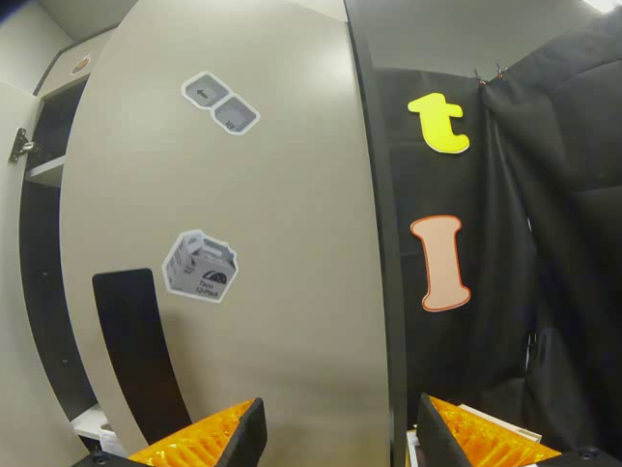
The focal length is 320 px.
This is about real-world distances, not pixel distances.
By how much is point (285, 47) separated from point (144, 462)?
396 mm

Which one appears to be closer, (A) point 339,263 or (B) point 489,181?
(A) point 339,263

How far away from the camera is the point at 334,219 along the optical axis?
10.61 inches

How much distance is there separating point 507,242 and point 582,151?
1.435 feet

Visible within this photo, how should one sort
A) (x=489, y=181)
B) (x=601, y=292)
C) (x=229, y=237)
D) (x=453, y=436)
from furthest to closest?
1. (x=489, y=181)
2. (x=601, y=292)
3. (x=229, y=237)
4. (x=453, y=436)

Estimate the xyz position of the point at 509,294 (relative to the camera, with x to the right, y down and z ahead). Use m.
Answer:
(0.635, 0.203, 0.822)

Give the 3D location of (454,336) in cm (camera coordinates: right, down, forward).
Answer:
(42.4, 33.8, 79.0)

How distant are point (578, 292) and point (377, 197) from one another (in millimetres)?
795

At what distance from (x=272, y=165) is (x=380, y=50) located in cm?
123.1

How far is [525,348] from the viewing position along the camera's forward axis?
75.2 centimetres

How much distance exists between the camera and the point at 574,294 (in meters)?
0.627

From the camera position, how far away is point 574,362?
59.3 cm

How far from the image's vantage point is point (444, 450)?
7.9 centimetres

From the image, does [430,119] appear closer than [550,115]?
No

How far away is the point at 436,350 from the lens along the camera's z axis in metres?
0.766

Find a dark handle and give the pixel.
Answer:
(135, 344)

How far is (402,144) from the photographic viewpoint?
918 millimetres

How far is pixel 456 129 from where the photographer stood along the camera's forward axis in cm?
97.5
